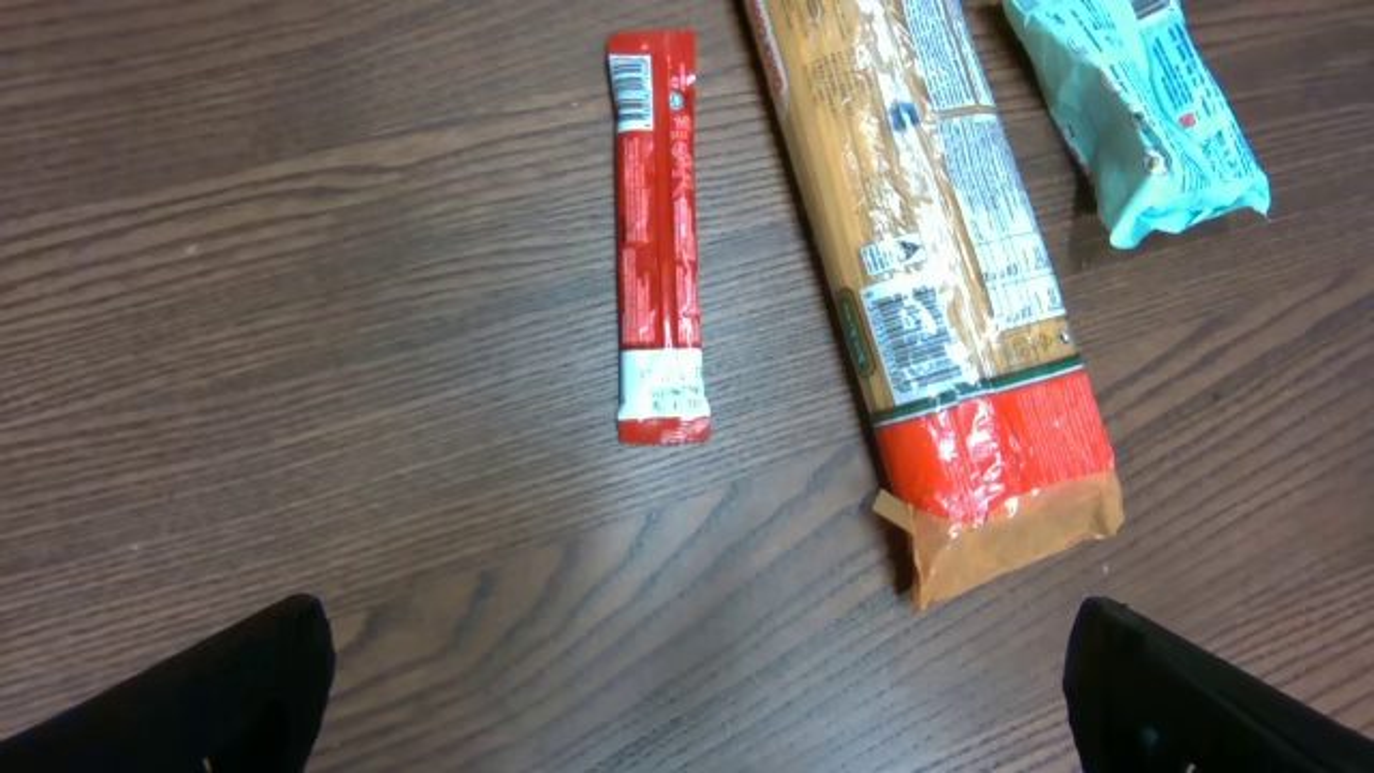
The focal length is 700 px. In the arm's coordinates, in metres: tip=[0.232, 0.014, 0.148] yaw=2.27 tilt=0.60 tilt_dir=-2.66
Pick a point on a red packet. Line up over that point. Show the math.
Red packet: pixel (666, 411)
Where the gripper would land: (622, 537)
Gap right in the picture ≈ 0.015 m
Gap up in the picture ≈ 0.045 m
Picture right, in the arm's axes = (cos(yaw), sin(yaw)) = (cos(2.27), sin(2.27)) = (-0.644, 0.765)
Picture up, in the arm's axes = (-sin(yaw), cos(yaw)) = (-0.765, -0.644)
Move = gap right × picture right + gap up × picture up = 0.015 × (-0.644, 0.765) + 0.045 × (-0.765, -0.644) = (-0.044, -0.018) m
Goal = tip + move = (0.232, 0.014) + (-0.044, -0.018) = (0.188, -0.004) m
Length of the move = √((-0.044)² + (-0.018)²) = 0.048 m
Lined up already (within 0.02 m)? 0.048 ≥ 0.02, so no
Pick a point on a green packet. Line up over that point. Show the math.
Green packet: pixel (1143, 114)
Where the gripper would land: (622, 537)
Gap right in the picture ≈ 0.195 m
Gap up in the picture ≈ 0.160 m
Picture right, in the arm's axes = (cos(yaw), sin(yaw)) = (cos(2.27), sin(2.27)) = (-0.644, 0.765)
Picture up, in the arm's axes = (-sin(yaw), cos(yaw)) = (-0.765, -0.644)
Move = gap right × picture right + gap up × picture up = 0.195 × (-0.644, 0.765) + 0.160 × (-0.765, -0.644) = (-0.248, 0.046) m
Goal = tip + move = (0.232, 0.014) + (-0.248, 0.046) = (-0.016, 0.060) m
Length of the move = √((-0.248)² + 0.046²) = 0.252 m
Lined up already (within 0.02 m)? 0.252 ≥ 0.02, so no
